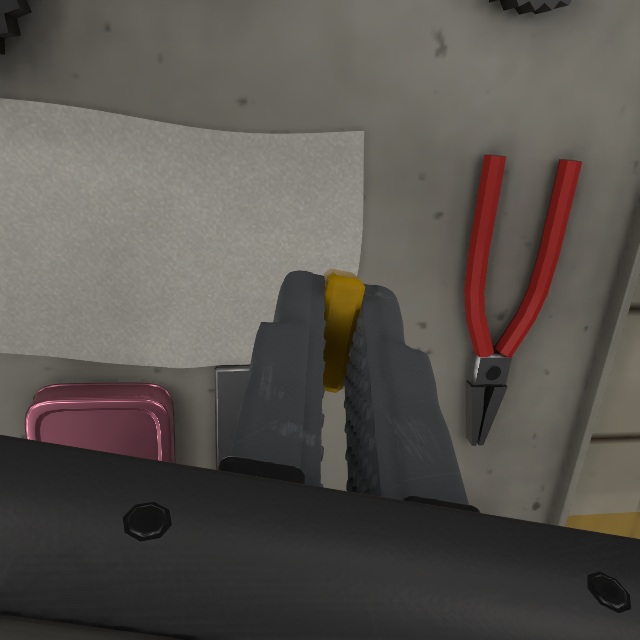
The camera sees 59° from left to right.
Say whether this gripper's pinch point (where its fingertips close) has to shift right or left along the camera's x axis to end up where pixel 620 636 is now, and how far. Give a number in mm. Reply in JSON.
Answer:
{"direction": "right", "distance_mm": 27}

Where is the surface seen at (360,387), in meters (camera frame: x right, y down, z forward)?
(0.008, 0.014, 0.116)

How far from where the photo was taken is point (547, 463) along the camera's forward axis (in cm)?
39.2

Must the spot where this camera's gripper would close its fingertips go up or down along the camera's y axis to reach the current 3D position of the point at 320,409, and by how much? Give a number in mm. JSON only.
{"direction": "down", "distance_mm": 18}

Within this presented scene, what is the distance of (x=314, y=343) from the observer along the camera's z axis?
11.7cm

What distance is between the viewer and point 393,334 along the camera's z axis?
5.01 inches

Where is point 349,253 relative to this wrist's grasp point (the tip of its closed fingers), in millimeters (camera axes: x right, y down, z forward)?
(12, -34, 157)

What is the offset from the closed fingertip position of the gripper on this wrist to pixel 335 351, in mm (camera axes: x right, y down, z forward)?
(0, 10, -15)

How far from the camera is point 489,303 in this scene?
33.7cm

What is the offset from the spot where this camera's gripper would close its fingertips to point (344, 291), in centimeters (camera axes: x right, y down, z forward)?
(0.2, -0.4, -1.8)

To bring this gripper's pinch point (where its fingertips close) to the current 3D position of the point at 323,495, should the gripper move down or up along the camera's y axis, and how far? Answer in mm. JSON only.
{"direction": "down", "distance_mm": 23}

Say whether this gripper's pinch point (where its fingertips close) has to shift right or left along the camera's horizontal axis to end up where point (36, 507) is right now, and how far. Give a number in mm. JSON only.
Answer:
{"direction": "left", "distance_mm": 32}

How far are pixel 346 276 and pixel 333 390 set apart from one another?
28mm

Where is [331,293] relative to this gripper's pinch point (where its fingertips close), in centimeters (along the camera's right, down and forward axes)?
(-0.1, -0.4, -1.8)

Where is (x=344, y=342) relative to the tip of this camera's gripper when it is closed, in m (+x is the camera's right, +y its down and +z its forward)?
(0.002, 0.008, -0.016)

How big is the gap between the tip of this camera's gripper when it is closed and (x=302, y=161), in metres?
0.157

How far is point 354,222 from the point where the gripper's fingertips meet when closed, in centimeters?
16.0

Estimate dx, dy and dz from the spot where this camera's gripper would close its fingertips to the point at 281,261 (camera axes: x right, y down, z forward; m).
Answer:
(-0.025, -0.029, 0.153)
